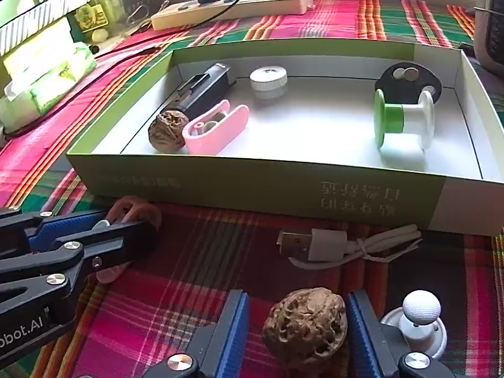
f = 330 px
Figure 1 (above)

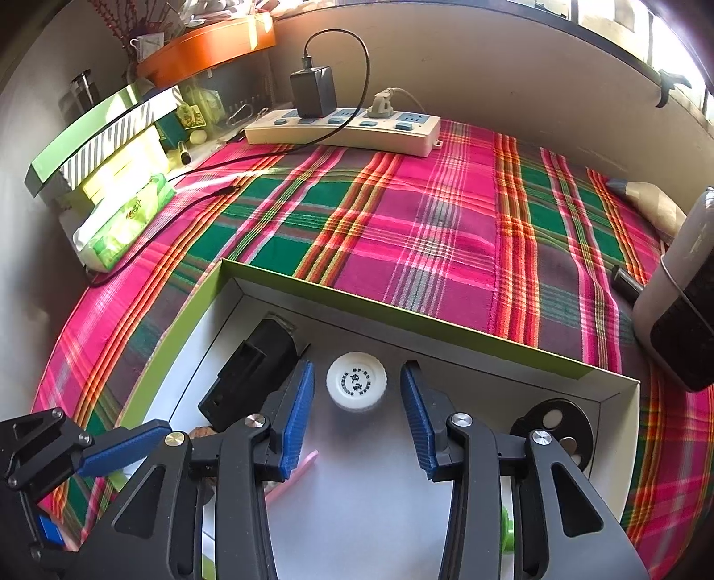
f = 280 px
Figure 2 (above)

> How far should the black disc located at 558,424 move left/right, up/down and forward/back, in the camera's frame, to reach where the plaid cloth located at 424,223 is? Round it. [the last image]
2 inches to the left / 4 inches up / 4 inches forward
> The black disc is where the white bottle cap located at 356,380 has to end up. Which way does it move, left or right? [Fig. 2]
right
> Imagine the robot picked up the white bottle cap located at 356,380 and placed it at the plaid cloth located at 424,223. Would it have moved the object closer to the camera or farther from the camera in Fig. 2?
farther
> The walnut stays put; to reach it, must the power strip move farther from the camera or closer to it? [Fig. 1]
closer
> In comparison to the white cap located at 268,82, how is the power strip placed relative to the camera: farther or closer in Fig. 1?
farther
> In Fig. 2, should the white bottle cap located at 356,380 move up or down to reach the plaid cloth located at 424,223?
up
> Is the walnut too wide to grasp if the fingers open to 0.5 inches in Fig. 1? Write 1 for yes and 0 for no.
1
